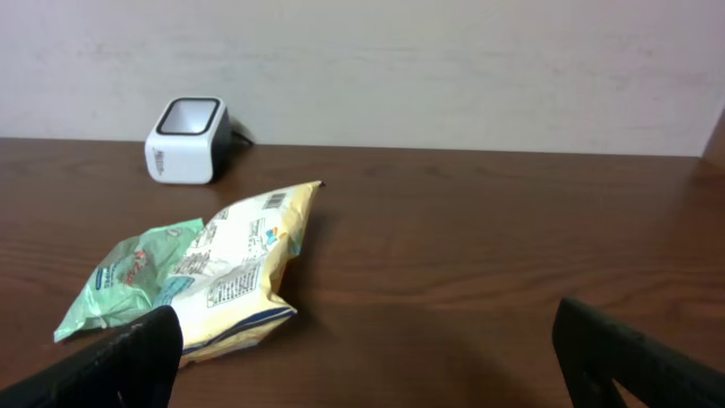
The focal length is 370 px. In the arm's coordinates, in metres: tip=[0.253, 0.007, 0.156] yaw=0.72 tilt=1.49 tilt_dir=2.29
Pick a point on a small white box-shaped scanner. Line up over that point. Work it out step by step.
Small white box-shaped scanner: at (189, 137)
Spot straight below the gripper: below the image
Gap right in the image ~ -0.220 m
Gap up in the image ~ 0.383 m
Image right, in the arm's axes = (cos(yaw), sin(yaw)) = (cos(0.72), sin(0.72)) = (0.752, 0.659)
Image up, in the arm's axes = (-sin(yaw), cos(yaw)) = (-0.659, 0.752)
Move = gap right * image right + gap up * image up = -0.220 * (0.752, 0.659) + 0.383 * (-0.659, 0.752) = (-0.418, 0.143) m
Target = tip + move = (0.253, 0.007) + (-0.418, 0.143) = (-0.165, 0.150) m
Length of the move = sqrt((-0.418)**2 + 0.143**2) = 0.442 m
Lined up already (within 0.02 m)? 0.442 >= 0.02, so no
